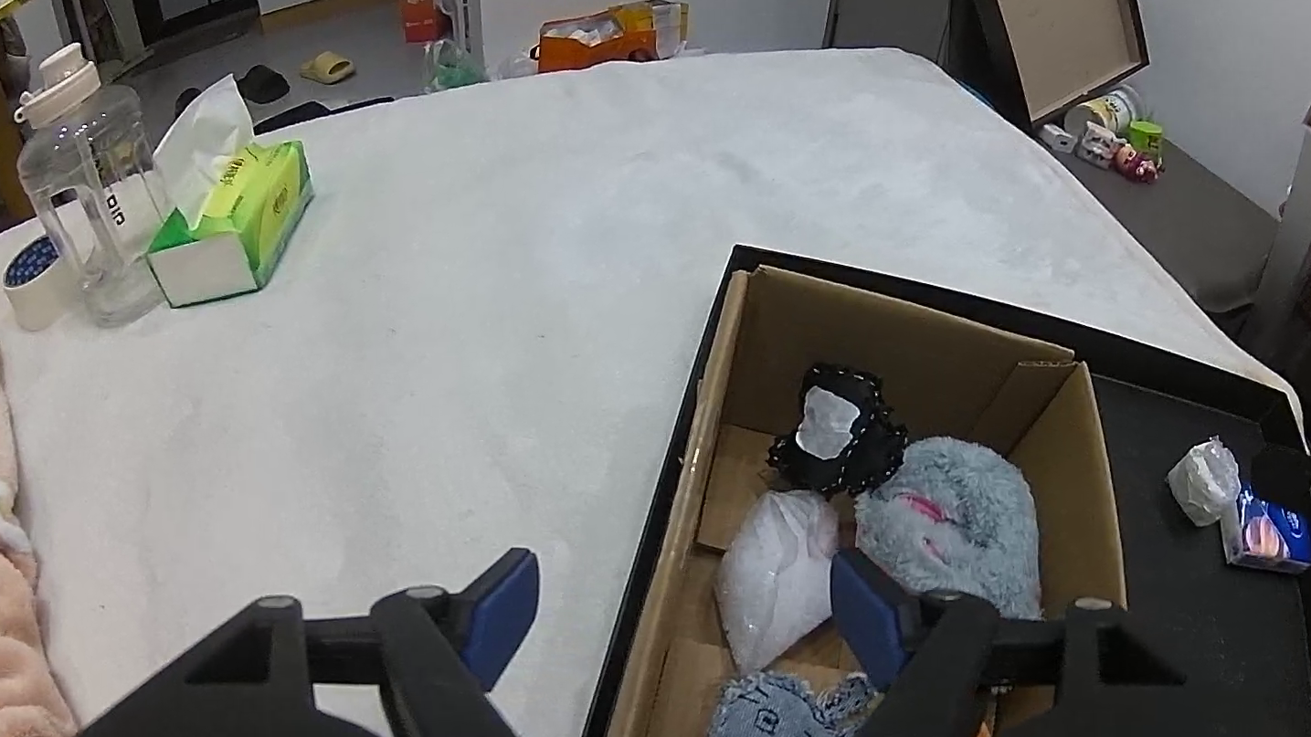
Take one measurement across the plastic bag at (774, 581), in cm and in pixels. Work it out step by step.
Physical size ≈ 6.6 cm
Opposite edges: (767, 664), (783, 492)
Apparent size = √((783 − 767)² + (664 − 492)²) = 173 px
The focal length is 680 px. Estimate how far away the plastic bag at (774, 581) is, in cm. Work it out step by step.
Distance = focal length × physical size ÷ apparent size = 680 × 6.6 ÷ 173 = 25.9 cm
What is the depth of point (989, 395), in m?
0.277
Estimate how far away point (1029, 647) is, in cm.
8.6
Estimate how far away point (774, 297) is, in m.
0.268
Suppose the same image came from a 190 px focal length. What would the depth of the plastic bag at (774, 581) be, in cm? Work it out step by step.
Distance = focal length × physical size ÷ apparent size = 190 × 6.6 ÷ 173 = 7.2 cm
